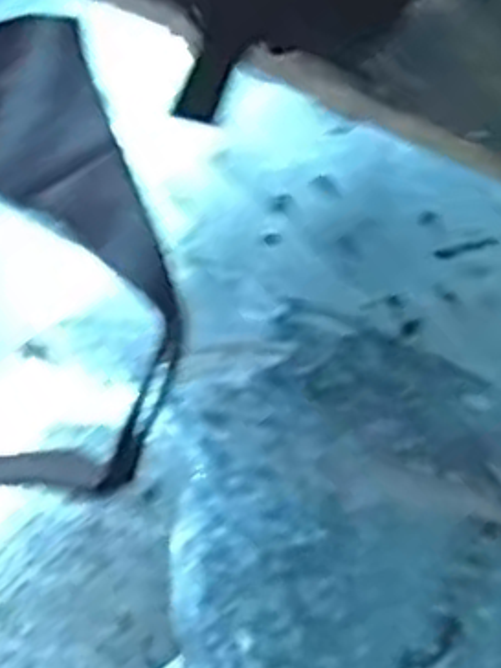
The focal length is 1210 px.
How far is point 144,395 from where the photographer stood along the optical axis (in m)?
0.583

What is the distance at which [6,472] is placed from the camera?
0.569 metres

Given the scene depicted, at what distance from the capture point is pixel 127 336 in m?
0.595

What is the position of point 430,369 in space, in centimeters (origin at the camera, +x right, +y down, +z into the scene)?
(8.7, 1.6, 61.1)

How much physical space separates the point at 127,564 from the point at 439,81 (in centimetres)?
33.4

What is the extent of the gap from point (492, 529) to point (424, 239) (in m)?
0.148

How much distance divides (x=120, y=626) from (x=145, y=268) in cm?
17.0

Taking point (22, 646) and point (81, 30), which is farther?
point (81, 30)

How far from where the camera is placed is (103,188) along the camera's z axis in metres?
0.614

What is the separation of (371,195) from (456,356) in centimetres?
9.5

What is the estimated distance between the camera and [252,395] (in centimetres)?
59.2

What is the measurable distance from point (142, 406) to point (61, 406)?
3.9 centimetres

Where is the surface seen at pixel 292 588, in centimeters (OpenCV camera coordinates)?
(1.8, 11.2, 56.6)

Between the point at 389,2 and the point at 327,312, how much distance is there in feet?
0.554

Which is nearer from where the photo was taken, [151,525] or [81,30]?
[151,525]

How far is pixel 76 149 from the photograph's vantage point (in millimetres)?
629

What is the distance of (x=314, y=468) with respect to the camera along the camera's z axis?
0.584 m

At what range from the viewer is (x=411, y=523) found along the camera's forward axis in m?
0.582

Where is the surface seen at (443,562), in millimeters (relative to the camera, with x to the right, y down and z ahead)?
(86, 101, 578)

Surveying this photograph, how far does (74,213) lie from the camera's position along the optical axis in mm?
612

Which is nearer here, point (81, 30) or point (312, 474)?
point (312, 474)
